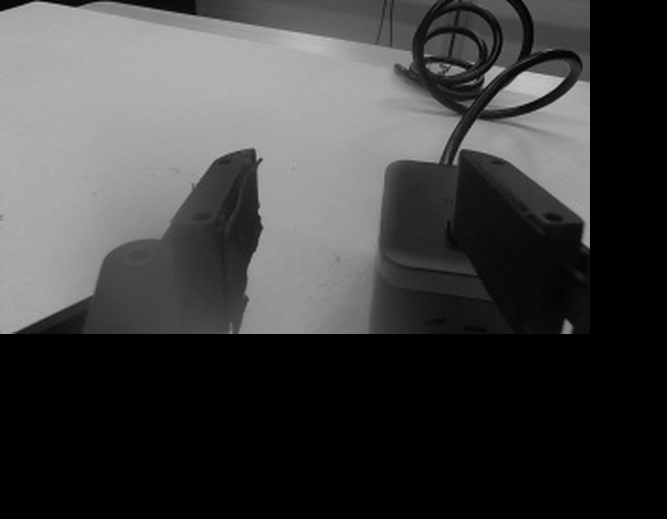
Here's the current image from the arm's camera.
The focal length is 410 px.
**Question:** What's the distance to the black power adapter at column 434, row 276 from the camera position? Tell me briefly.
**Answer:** 13.2 centimetres or so.

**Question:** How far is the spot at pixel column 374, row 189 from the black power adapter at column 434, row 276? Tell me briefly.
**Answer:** Roughly 11.8 centimetres.

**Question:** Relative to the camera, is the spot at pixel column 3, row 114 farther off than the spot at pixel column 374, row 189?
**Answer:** yes

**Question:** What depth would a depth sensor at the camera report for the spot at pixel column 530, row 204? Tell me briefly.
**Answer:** Roughly 7.3 centimetres.

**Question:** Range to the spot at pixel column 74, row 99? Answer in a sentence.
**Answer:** I'd say 35.1 centimetres.

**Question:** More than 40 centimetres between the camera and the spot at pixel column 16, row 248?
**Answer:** no

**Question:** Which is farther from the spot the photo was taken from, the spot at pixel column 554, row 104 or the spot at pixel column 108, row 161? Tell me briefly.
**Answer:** Probably the spot at pixel column 554, row 104.

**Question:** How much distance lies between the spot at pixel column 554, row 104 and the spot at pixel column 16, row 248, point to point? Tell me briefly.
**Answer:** About 38.7 centimetres.

